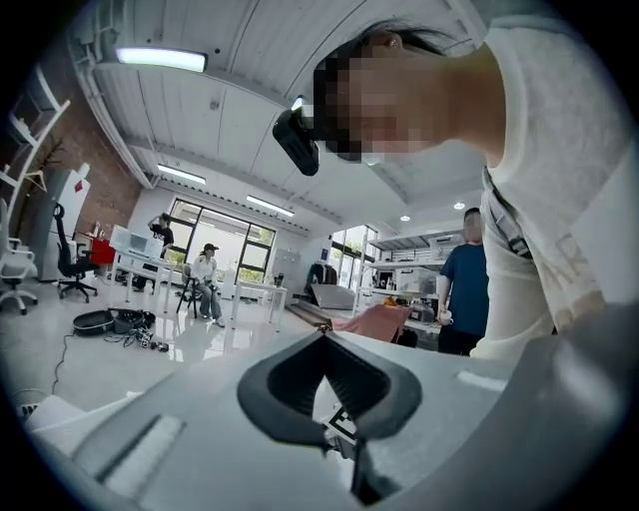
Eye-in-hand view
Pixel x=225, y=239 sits 433.8 centimetres from the camera.
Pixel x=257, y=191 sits 341.0 centimetres from the camera.
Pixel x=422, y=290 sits 156.9 centimetres from the camera.
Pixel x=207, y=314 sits 204.0 centimetres from the camera.
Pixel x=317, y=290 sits 446.3 centimetres from the camera.
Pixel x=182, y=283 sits 332.4 centimetres from the camera.
